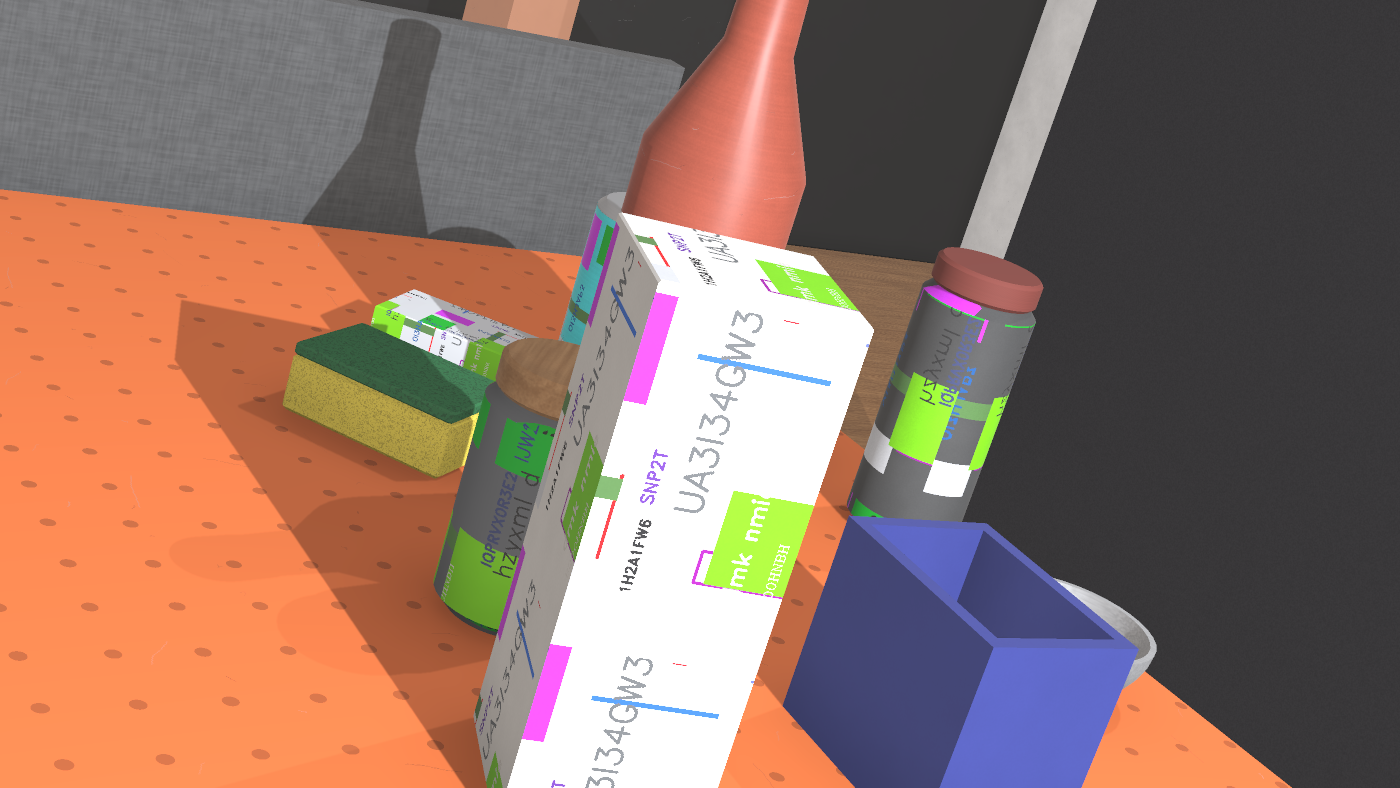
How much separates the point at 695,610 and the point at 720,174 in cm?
25.0

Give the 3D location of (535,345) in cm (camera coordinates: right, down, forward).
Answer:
(-6.6, -2.0, 76.4)

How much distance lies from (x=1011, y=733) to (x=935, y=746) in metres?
0.03

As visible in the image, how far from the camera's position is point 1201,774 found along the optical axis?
839 mm

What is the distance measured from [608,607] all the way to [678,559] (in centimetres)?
2.8

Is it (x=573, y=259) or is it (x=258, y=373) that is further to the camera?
(x=573, y=259)

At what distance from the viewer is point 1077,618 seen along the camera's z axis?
0.73 metres

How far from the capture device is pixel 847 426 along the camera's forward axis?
309.3 cm

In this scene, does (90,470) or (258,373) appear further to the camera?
(258,373)

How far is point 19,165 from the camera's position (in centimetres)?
111.3

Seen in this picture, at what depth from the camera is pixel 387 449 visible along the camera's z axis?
89.9 centimetres

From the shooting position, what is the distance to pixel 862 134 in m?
4.09

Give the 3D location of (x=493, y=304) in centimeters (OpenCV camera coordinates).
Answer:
(-12.7, -5.5, 116.3)

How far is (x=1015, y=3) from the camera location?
4.15 meters

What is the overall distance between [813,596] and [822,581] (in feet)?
0.07

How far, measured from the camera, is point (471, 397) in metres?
0.91

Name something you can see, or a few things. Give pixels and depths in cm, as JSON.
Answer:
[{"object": "jar", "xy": [947, 388], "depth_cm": 95.0}, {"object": "bin", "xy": [944, 672], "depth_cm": 69.8}]

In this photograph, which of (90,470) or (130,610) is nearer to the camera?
(130,610)
